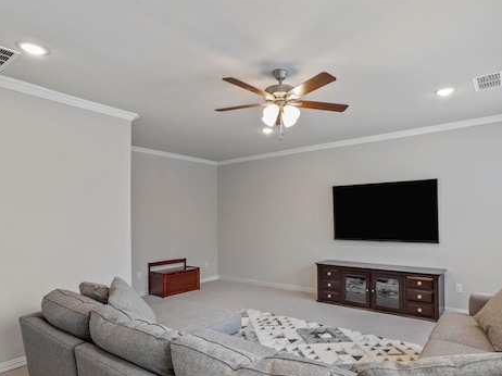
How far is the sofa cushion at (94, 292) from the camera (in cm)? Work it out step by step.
Endpoints: (78, 285), (108, 295)
Physical size ≈ 24.1 cm
Size in the image = √((108 - 78)² + (295 - 285)²) = 32 px
Focal length ≈ 330 px
Distance = focal length × physical size / size in the image = 330 × 24.1 / 32 = 248.5 cm
